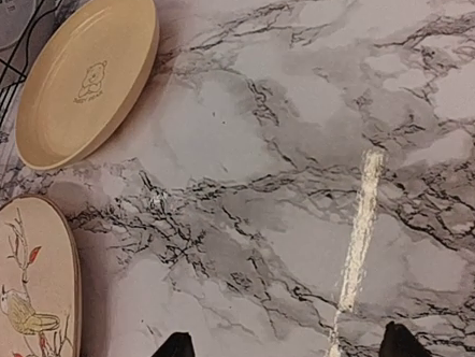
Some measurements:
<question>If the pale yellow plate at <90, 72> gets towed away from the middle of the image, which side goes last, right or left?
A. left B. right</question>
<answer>B</answer>
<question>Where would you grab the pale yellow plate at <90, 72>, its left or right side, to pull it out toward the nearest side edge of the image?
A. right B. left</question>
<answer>B</answer>
